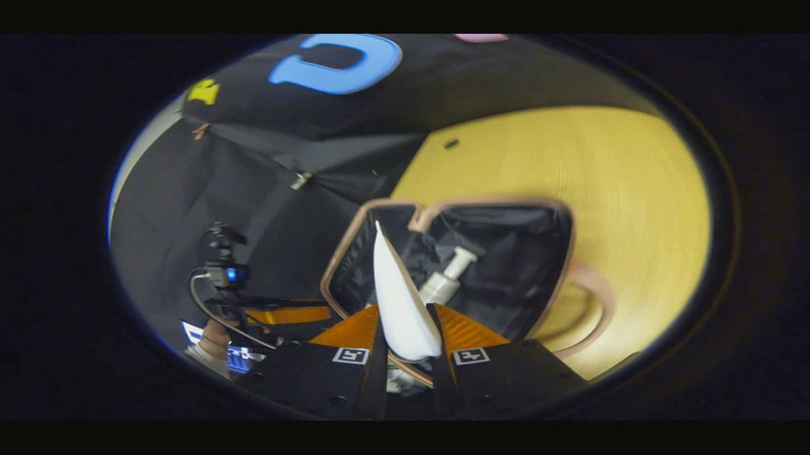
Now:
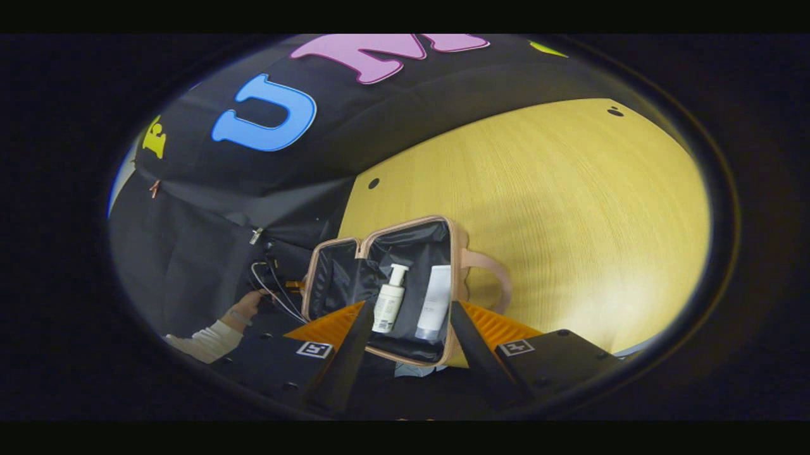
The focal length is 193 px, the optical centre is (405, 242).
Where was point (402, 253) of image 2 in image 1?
[472, 235]
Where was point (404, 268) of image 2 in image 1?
[470, 256]
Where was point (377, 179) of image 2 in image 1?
[456, 141]
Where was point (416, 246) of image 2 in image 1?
[495, 230]
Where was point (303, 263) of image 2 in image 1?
[345, 217]
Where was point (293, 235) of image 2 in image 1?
[342, 185]
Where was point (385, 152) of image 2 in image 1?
[471, 115]
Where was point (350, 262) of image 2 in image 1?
[399, 233]
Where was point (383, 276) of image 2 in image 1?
[436, 259]
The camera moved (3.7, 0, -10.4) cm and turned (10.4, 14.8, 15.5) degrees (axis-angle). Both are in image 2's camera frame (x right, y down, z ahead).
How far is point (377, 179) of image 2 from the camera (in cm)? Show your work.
Same point in image 1: (456, 141)
Lens distortion: too large to triangulate
Estimated depth ≈ 59.2 cm
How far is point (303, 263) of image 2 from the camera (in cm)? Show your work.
Same point in image 1: (345, 217)
Lens distortion: too large to triangulate
Estimated depth ≈ 74.2 cm
